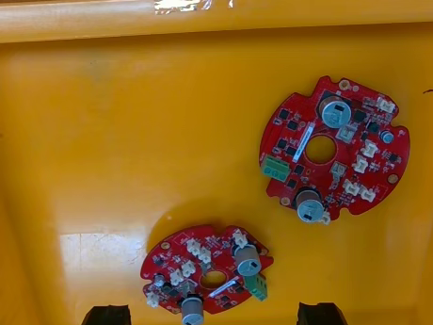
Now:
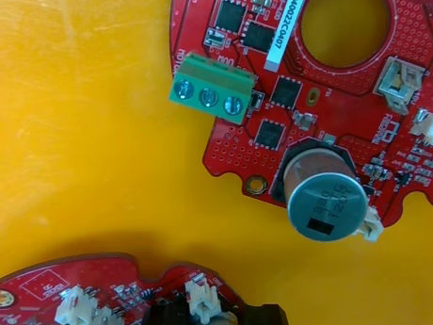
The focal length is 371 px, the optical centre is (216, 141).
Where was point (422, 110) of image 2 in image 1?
[346, 179]
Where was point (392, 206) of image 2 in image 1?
[335, 212]
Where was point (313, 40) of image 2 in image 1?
[310, 152]
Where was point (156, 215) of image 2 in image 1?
[244, 210]
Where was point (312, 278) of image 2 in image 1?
[304, 241]
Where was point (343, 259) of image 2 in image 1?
[317, 234]
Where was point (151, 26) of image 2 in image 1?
[253, 143]
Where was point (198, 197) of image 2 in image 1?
[261, 204]
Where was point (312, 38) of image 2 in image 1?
[309, 151]
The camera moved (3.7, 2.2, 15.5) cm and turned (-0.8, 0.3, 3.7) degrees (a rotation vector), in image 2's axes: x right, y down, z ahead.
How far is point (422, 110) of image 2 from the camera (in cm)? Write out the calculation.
In image 1: (346, 179)
Lens distortion: small
With the camera's turn undone = (346, 179) rotated by (0.8, -0.3, -3.7) degrees = (346, 165)
Disparity in x = 346 - 422 = -76 px
Pixels from centre = 346 - 216 = 130 px
Depth = (focal length · move right - pixels from centre · move ahead) / disparity = (371 · 3.7 - 130 · 15.5) / (-76) = (1372.7 - 2015) / (-76) = -642.3 / (-76) = 8.5 cm
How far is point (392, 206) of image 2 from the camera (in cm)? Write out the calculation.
In image 1: (335, 212)
Lens distortion: small
With the camera's turn undone = (335, 212) rotated by (0.8, -0.3, -3.7) degrees = (337, 199)
Disparity in x = 337 - 392 = -55 px
Pixels from centre = 337 - 216 = 121 px
Depth = (focal length · move right - pixels from centre · move ahead) / disparity = (371 · 3.7 - 121 · 15.5) / (-55) = (1372.7 - 1875.5) / (-55) = -502.8 / (-55) = 9.1 cm
